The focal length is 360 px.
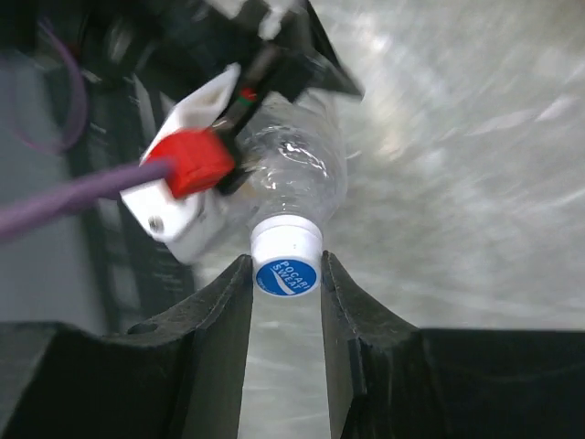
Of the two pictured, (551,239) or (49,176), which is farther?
(49,176)

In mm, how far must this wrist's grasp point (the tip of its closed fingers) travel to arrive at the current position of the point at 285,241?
21

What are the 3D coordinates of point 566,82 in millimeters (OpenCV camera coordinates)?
(257, -129, 342)

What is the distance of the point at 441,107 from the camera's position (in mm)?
369

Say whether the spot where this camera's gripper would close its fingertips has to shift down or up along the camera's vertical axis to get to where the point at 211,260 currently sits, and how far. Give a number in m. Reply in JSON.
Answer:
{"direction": "down", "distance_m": 0.033}

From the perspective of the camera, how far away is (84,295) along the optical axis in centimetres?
48.1

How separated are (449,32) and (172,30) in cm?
30.5

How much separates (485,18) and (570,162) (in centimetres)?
16.4

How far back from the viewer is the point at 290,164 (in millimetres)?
165

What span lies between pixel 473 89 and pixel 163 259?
0.402m

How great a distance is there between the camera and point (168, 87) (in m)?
0.184

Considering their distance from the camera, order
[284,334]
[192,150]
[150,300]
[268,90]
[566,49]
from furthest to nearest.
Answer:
[150,300] > [566,49] > [268,90] > [192,150] > [284,334]

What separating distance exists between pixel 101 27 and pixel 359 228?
297mm

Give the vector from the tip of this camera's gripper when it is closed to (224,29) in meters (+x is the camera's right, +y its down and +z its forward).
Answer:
(-0.032, -0.113, 0.030)

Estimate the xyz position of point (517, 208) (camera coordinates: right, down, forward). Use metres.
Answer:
(0.219, -0.009, 0.357)

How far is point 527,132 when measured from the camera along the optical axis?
0.351 meters

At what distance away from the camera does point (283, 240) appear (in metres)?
0.131

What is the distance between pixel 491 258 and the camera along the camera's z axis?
0.365 m

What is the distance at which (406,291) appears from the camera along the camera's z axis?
0.386 metres

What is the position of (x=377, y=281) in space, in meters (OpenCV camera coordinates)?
(0.086, 0.070, 0.393)

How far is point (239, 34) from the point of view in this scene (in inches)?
7.03

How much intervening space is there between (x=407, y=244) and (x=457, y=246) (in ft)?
0.166

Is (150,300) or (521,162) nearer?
(521,162)

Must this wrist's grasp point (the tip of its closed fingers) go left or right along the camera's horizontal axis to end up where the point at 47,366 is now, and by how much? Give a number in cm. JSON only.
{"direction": "left", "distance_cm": 1.8}

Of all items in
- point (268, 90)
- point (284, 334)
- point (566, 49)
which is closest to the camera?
point (284, 334)

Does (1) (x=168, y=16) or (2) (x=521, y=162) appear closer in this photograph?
(1) (x=168, y=16)

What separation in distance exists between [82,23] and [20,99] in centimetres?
44.4
